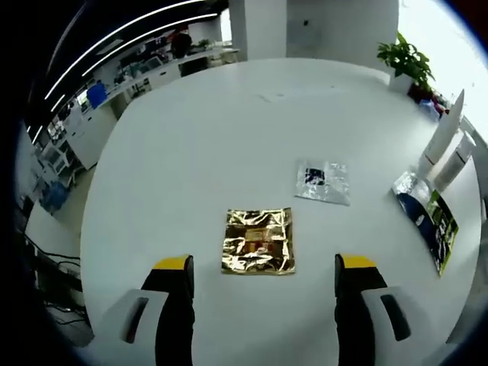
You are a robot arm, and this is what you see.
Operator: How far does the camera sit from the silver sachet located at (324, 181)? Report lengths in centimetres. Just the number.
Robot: 17.6
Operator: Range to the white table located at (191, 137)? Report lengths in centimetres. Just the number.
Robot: 24.1
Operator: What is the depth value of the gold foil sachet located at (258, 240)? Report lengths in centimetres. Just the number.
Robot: 14.1
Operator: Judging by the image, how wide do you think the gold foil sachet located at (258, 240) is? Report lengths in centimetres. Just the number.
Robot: 6.3
